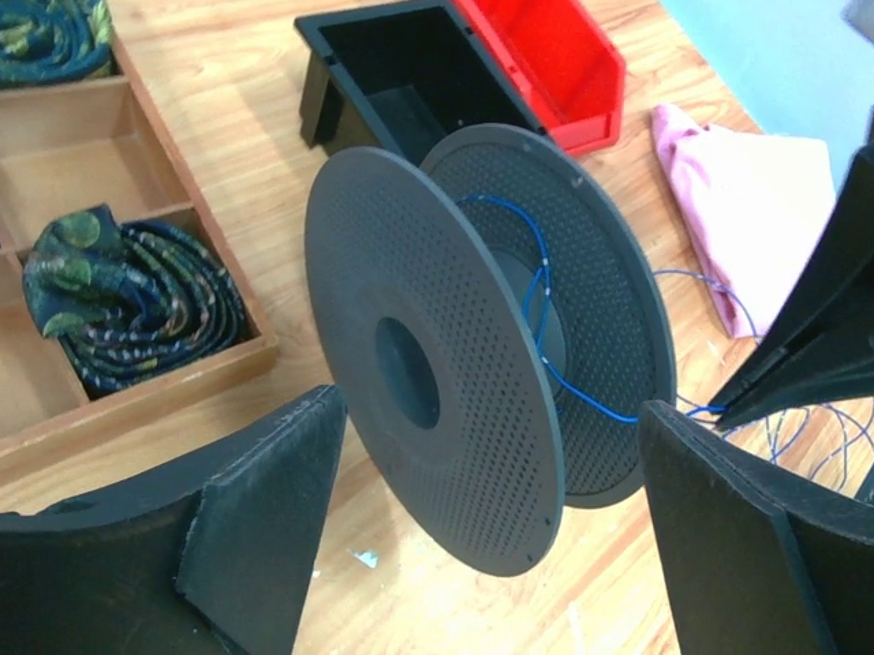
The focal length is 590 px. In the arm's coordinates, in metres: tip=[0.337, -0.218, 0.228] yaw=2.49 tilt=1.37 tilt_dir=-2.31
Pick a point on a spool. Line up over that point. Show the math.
Spool: at (492, 446)
Going straight down, the gripper lands at: (343, 531)
Error right in the picture ≈ 0.030 m
Error up in the picture ≈ 0.012 m
Picture right, in the arm's axes = (cos(yaw), sin(yaw)) = (cos(2.49), sin(2.49)) = (-0.795, 0.606)
Picture up, in the arm's axes = (-sin(yaw), cos(yaw)) = (-0.606, -0.795)
Move = error right * picture right + error up * picture up = 0.030 * (-0.795, 0.606) + 0.012 * (-0.606, -0.795) = (-0.031, 0.009) m
New position = tip + move = (0.337, -0.218) + (-0.031, 0.009) = (0.306, -0.209) m
Length of the move = sqrt((-0.031)^2 + 0.009^2) = 0.032 m
Lined up already (within 0.02 m)? 0.032 >= 0.02, so no
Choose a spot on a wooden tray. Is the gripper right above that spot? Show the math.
Wooden tray: at (70, 143)
Going straight down, the gripper lands at: (343, 531)
Error right in the picture ≈ -0.188 m
Error up in the picture ≈ 0.196 m
Picture right, in the arm's axes = (cos(yaw), sin(yaw)) = (cos(2.49), sin(2.49)) = (-0.795, 0.606)
Picture up, in the arm's axes = (-sin(yaw), cos(yaw)) = (-0.606, -0.795)
Move = error right * picture right + error up * picture up = -0.188 * (-0.795, 0.606) + 0.196 * (-0.606, -0.795) = (0.031, -0.270) m
New position = tip + move = (0.337, -0.218) + (0.031, -0.270) = (0.368, -0.488) m
Length of the move = sqrt(0.031^2 + (-0.270)^2) = 0.272 m
Lined up (within 0.02 m)? 0.272 >= 0.02, so no
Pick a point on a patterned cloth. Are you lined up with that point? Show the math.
Patterned cloth: at (130, 292)
Going straight down, the gripper lands at: (343, 531)
Error right in the picture ≈ -0.120 m
Error up in the picture ≈ 0.085 m
Picture right, in the arm's axes = (cos(yaw), sin(yaw)) = (cos(2.49), sin(2.49)) = (-0.795, 0.606)
Picture up, in the arm's axes = (-sin(yaw), cos(yaw)) = (-0.606, -0.795)
Move = error right * picture right + error up * picture up = -0.120 * (-0.795, 0.606) + 0.085 * (-0.606, -0.795) = (0.044, -0.140) m
New position = tip + move = (0.337, -0.218) + (0.044, -0.140) = (0.381, -0.358) m
Length of the move = sqrt(0.044^2 + (-0.140)^2) = 0.147 m
Lined up (within 0.02 m)? 0.147 >= 0.02, so no
